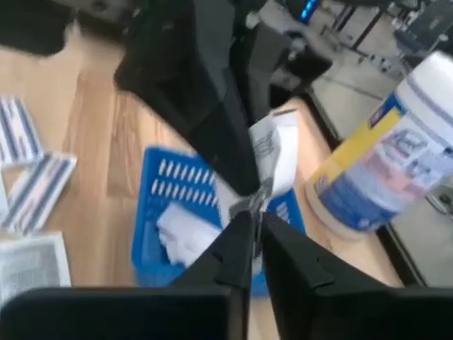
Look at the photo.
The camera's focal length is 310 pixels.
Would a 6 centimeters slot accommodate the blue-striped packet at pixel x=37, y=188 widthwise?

yep

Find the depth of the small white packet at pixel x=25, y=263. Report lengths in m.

0.218 meters

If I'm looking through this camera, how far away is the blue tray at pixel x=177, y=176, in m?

0.289 meters

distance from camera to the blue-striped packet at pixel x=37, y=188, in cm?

25.8 centimeters

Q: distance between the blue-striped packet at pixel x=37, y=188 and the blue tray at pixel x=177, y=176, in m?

0.120 meters

